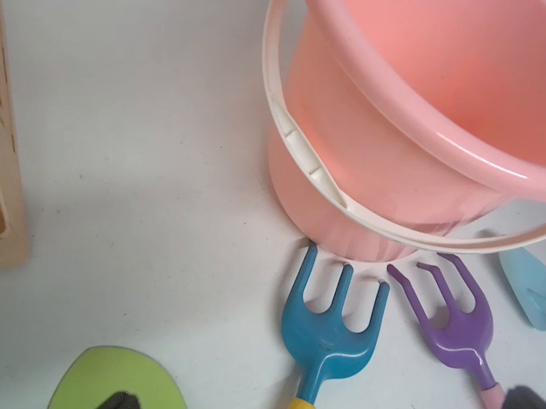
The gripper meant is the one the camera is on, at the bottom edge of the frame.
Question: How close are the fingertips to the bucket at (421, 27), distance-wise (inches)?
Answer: 11.7 in

